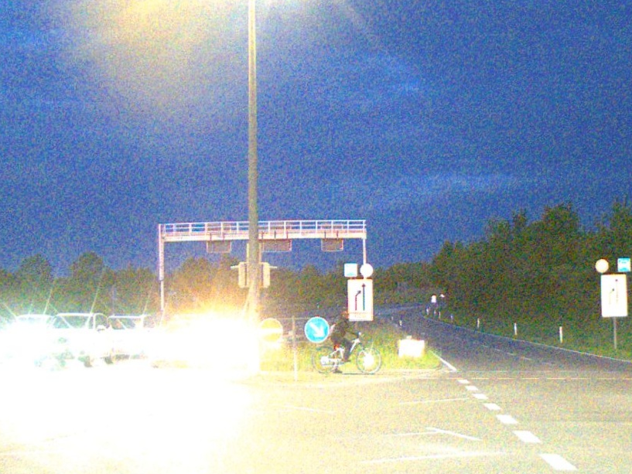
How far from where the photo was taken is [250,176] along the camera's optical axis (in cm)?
3305

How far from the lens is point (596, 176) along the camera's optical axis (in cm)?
6204

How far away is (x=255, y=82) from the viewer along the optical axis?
33.3 meters

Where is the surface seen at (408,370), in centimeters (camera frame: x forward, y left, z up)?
(3581, -267, -367)

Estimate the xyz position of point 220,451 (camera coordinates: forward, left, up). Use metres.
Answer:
(14.81, 1.14, -2.42)

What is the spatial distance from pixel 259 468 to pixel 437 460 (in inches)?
79.9

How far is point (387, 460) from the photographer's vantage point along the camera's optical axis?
1404cm

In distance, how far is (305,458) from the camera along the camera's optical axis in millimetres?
14013

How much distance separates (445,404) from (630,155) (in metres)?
42.0

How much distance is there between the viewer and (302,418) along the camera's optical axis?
19.9 meters

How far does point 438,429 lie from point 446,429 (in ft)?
0.54

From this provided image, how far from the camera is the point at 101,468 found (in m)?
13.0

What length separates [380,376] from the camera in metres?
32.1

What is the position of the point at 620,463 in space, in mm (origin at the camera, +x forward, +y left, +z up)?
(13478, -3359, -2380)

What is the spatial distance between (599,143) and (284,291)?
3528cm

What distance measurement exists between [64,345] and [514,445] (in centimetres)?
2616

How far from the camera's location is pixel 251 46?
1310 inches
